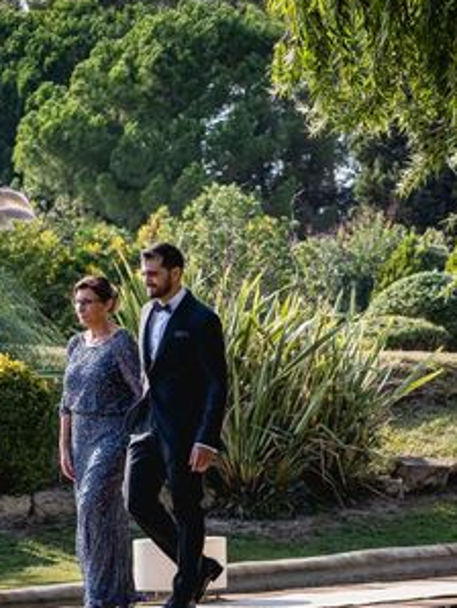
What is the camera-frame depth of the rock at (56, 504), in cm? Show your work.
Edges: (33, 505), (74, 505)
Actual size across the line of sight ≈ 32.0 cm
Size in pixels = 74 − 33 = 41 px
Focal length ≈ 2300 px
Distance from the camera = focal length × actual size ÷ size in pixels = 2300 × 32.0 ÷ 41 = 1795.1 cm
